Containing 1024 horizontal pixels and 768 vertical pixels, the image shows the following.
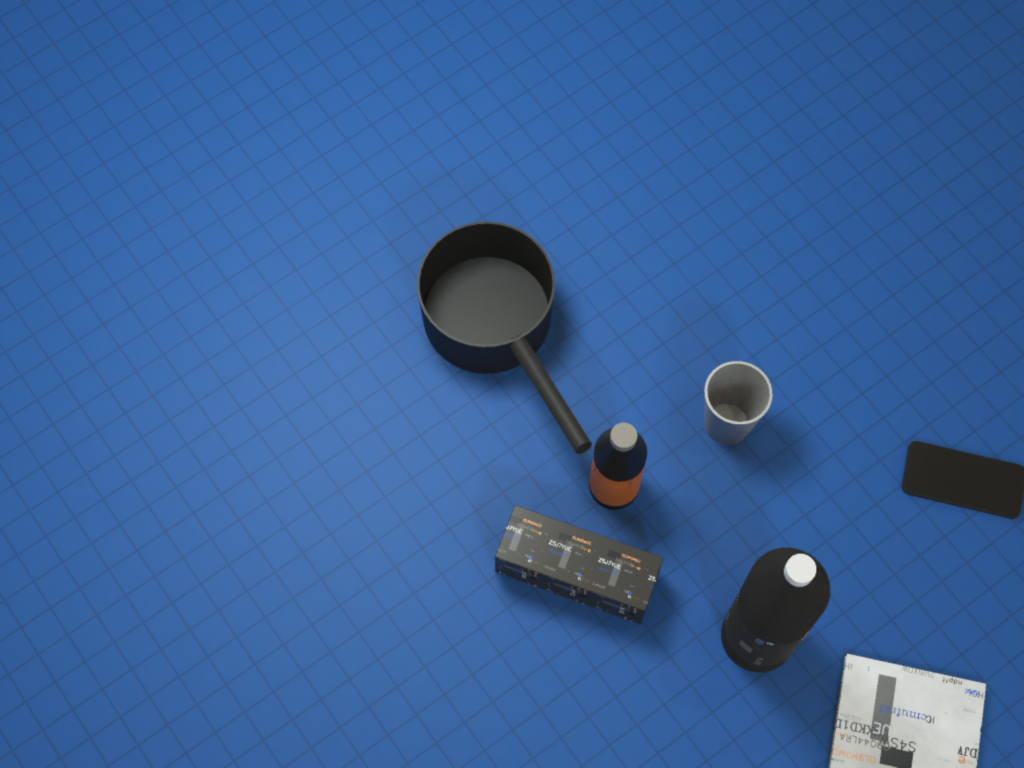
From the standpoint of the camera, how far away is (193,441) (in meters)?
2.029

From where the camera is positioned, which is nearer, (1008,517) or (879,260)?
(1008,517)

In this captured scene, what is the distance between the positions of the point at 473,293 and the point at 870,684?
0.690 metres

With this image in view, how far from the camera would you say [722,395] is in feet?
6.629

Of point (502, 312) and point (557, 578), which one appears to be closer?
point (557, 578)

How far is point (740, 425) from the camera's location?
1.928 m

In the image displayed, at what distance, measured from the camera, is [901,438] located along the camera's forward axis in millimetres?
2032

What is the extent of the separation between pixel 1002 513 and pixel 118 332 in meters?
1.128

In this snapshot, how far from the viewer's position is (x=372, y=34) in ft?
7.368

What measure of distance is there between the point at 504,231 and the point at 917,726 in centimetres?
77.6

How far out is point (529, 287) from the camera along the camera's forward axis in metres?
2.102

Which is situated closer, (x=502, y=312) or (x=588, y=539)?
(x=588, y=539)

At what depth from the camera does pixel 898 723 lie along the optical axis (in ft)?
6.206

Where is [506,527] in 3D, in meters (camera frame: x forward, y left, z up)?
(1.916, 0.006, -0.169)

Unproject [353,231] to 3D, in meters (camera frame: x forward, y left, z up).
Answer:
(2.135, 0.208, 0.200)

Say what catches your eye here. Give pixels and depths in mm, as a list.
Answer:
- bottle (775, 609): 1696 mm
- phone (964, 479): 2004 mm

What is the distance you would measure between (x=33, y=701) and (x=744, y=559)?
86.1cm

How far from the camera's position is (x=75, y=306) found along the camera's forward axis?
2095 millimetres
